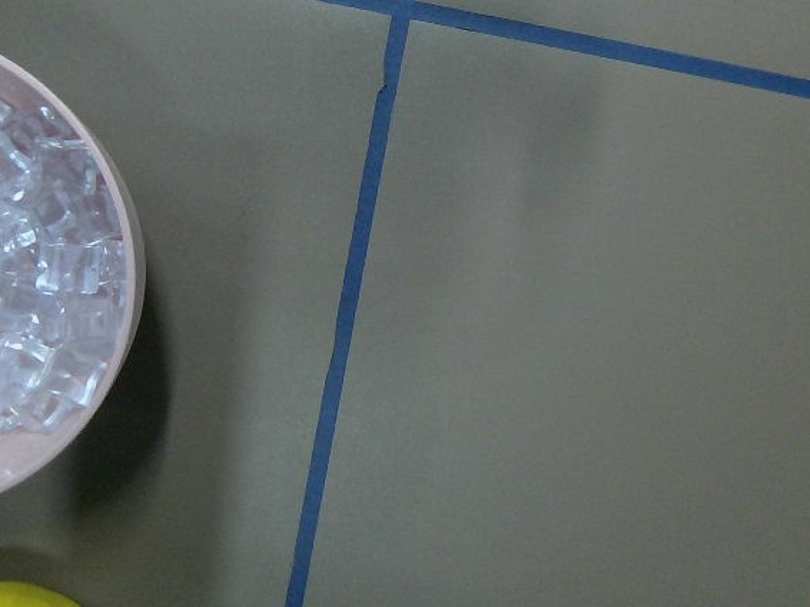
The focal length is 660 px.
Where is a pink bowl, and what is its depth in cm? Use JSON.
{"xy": [115, 364], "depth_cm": 27.2}
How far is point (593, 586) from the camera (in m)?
0.39
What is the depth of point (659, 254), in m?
0.38
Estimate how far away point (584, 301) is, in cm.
37.7
